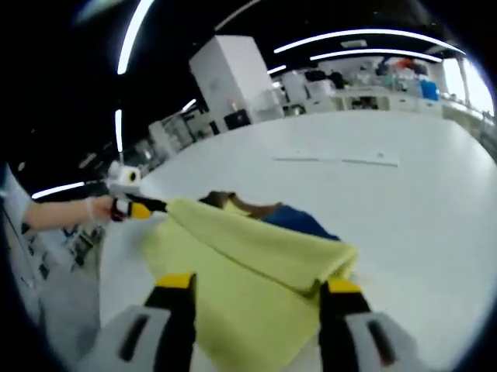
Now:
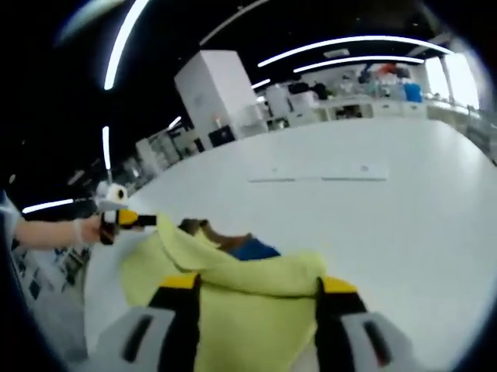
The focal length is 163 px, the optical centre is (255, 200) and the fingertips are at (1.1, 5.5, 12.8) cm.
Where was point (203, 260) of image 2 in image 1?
[230, 232]
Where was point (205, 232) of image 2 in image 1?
[234, 203]
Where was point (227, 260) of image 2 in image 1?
[256, 232]
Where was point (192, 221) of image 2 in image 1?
[219, 193]
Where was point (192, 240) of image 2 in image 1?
[218, 213]
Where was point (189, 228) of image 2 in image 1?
[216, 200]
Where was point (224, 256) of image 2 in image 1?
[254, 225]
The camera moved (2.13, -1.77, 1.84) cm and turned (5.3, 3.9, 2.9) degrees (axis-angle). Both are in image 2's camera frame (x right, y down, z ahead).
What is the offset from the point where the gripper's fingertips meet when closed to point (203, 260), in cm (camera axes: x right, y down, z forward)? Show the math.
In image 1: (230, 232)
Lens distortion: too large to triangulate
Depth ≈ 19.0 cm
Right of the camera ≈ -6.6 cm
Down from the camera ≈ 7.7 cm
From the fingertips = (right, down, depth) - fingertips = (-6.6, 7.7, 19.0) - (1.1, 5.5, 12.8) = (-7.7, 2.2, 6.2) cm
Would the fingertips close on that exact spot? no
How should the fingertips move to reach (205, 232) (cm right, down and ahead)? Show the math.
In image 1: (234, 203)
Lens distortion: too large to triangulate
Depth ≈ 25.5 cm
Right of the camera ≈ -8.3 cm
Down from the camera ≈ 5.4 cm
From the fingertips = (right, down, depth) - fingertips = (-8.3, 5.4, 25.5) - (1.1, 5.5, 12.8) = (-9.4, -0.1, 12.7) cm
Would the fingertips close on that exact spot? no
